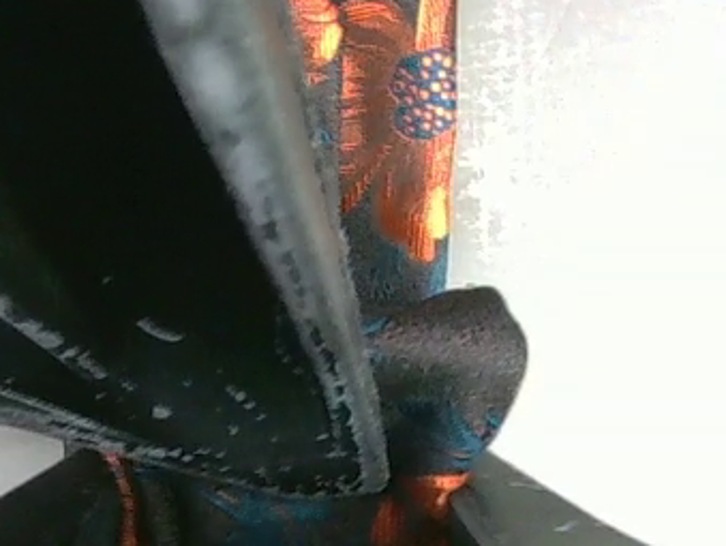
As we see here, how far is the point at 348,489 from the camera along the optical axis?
97 mm

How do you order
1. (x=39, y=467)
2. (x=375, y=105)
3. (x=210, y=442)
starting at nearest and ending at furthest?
1. (x=210, y=442)
2. (x=375, y=105)
3. (x=39, y=467)

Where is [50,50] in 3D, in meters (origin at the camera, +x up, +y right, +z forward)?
(0.014, -0.019, 0.050)

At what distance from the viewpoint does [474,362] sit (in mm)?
93

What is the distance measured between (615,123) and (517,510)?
76mm

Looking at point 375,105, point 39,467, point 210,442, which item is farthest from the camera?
point 39,467

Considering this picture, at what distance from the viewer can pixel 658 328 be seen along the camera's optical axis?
152 mm

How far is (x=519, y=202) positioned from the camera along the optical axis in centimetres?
14.5

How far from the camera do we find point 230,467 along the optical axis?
0.09 metres

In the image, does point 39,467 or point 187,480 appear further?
point 39,467

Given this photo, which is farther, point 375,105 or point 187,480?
point 375,105

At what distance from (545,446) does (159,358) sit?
3.93 inches

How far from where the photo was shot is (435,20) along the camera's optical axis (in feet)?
0.43

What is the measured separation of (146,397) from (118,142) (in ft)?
0.10

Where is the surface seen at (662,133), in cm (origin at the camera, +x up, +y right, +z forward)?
(2.3, 4.9, 14.3)

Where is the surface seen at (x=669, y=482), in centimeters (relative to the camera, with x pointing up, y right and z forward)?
(-3.9, 5.7, 16.1)

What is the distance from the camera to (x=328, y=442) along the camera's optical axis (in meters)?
0.09

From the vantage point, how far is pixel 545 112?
0.463ft

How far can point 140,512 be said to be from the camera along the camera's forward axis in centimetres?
10.3

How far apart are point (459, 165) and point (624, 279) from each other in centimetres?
3.5

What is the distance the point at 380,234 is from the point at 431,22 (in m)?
0.03

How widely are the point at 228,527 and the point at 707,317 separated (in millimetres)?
95

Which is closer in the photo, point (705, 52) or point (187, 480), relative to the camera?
point (187, 480)
